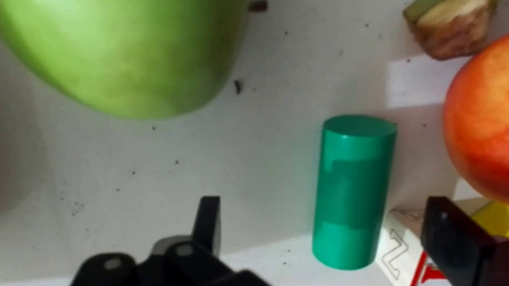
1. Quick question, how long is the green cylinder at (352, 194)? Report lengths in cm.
6.6 centimeters
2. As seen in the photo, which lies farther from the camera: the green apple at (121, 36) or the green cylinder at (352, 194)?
The green cylinder
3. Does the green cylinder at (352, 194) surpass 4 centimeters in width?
No
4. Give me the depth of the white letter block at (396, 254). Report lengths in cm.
19.4 centimeters
